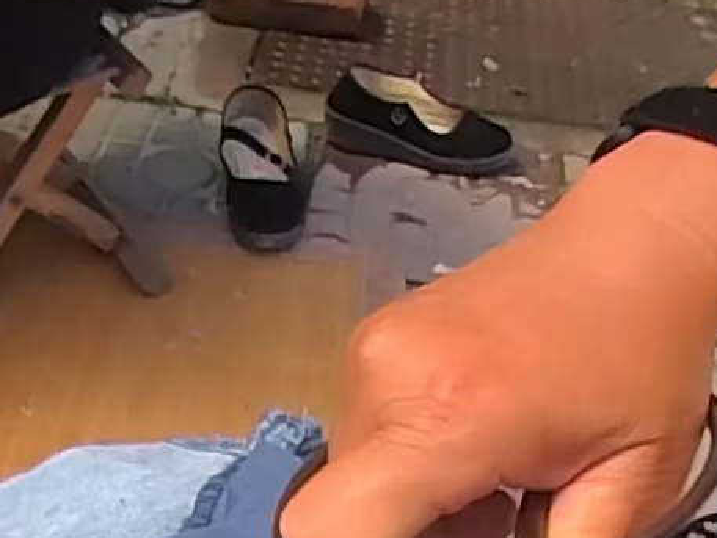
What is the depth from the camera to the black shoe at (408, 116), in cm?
118.6
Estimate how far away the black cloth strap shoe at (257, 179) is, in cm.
108.3
